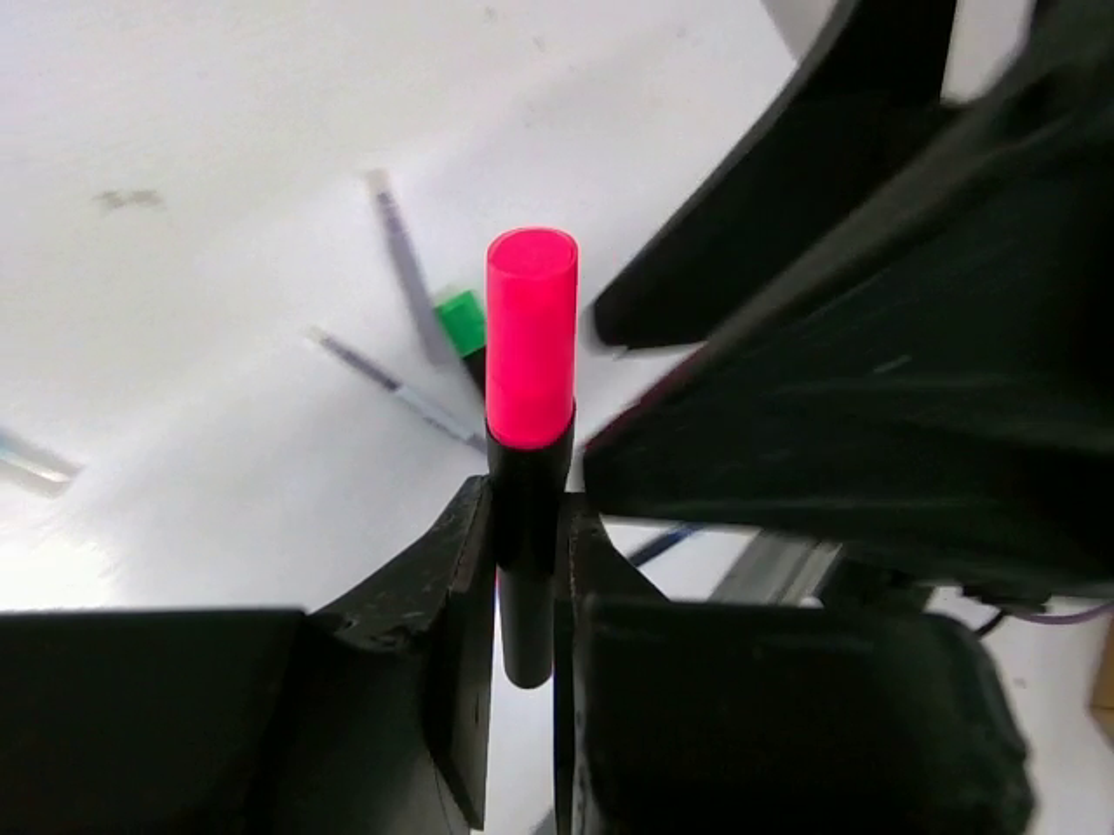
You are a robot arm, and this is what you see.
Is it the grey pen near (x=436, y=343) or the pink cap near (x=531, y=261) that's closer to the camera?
the pink cap
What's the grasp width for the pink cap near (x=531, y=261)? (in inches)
approx. 0.6 inches
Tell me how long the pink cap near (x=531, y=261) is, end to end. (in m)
approx. 0.039 metres
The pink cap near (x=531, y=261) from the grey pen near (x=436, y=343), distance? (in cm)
approx. 28.4 centimetres
